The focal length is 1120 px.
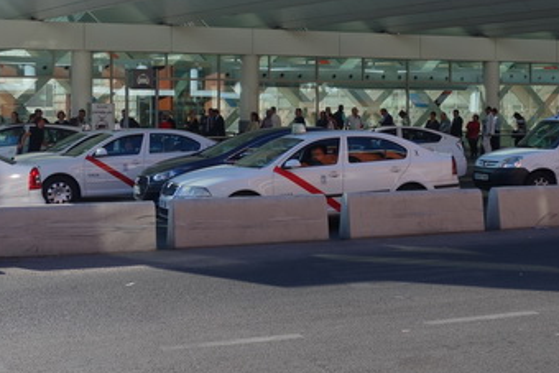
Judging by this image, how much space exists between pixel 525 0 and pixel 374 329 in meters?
18.6

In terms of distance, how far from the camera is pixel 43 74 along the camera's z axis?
3146 cm

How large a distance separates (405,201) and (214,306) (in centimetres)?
560

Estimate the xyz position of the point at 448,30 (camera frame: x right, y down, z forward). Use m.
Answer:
(5.23, -4.85, 34.50)

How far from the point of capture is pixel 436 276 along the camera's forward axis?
12033 millimetres

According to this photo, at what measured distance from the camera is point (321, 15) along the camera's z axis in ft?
98.4

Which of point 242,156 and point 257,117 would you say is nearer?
point 242,156

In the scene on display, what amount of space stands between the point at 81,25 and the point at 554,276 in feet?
69.5

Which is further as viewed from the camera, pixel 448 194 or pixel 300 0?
pixel 300 0

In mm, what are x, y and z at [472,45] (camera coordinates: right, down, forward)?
(6250, -4576, 35913)

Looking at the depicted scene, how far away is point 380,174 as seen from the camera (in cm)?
1712

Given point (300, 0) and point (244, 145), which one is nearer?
point (244, 145)

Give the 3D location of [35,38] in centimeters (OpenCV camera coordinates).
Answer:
(-637, -391, 3027)

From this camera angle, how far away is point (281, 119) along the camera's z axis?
113ft

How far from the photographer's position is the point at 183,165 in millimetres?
19100

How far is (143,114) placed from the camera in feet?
108

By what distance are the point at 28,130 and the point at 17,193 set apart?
10610mm

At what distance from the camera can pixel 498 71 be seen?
1456 inches

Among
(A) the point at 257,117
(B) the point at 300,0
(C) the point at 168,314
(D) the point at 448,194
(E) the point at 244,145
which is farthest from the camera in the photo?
(A) the point at 257,117

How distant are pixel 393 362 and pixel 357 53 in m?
26.8

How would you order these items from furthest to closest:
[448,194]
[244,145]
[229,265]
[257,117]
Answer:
[257,117], [244,145], [448,194], [229,265]

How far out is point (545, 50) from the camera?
3704 centimetres

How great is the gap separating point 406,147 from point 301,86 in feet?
56.2
